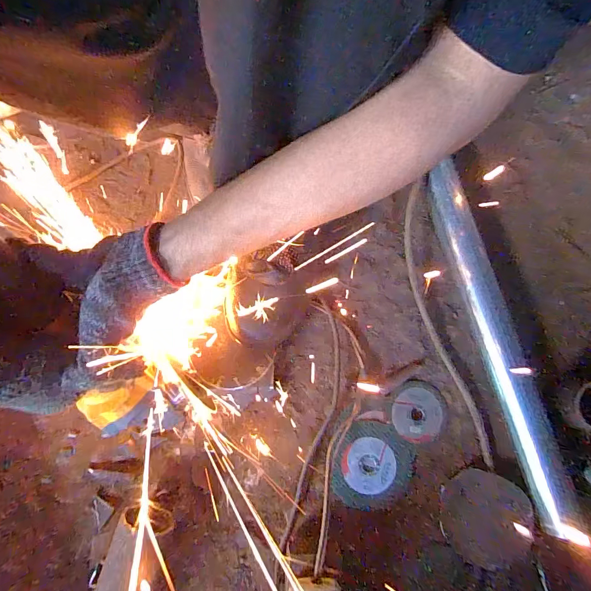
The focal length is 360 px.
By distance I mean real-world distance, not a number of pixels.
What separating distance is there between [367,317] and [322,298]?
0.07 m

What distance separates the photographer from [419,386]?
0.47 metres

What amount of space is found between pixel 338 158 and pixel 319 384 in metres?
0.33

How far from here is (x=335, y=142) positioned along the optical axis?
0.680ft

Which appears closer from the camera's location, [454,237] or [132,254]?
[132,254]

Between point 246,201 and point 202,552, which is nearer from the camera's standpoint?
point 246,201

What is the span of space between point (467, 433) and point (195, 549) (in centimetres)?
37.2

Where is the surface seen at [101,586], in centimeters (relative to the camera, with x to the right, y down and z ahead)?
(-20.7, 31.0, 38.0)

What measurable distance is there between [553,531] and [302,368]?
13.92 inches

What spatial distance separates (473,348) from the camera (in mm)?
467

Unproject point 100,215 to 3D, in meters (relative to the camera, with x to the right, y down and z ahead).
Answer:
(-0.268, -0.109, 0.490)

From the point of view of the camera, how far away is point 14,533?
0.43 meters

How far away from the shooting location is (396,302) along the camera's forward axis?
484mm

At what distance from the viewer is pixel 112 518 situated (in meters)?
0.44

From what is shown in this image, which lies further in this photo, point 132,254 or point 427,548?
point 427,548

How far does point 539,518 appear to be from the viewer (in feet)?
1.42

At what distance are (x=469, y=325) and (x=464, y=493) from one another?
21.4cm

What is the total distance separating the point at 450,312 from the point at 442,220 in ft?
0.41

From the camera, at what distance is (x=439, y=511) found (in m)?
0.45

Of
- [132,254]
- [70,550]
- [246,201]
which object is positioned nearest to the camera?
[246,201]

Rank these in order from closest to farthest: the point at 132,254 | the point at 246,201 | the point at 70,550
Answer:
1. the point at 246,201
2. the point at 132,254
3. the point at 70,550

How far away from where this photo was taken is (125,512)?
1.313ft

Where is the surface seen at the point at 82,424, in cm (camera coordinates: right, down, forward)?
(-27.3, 16.6, 45.7)
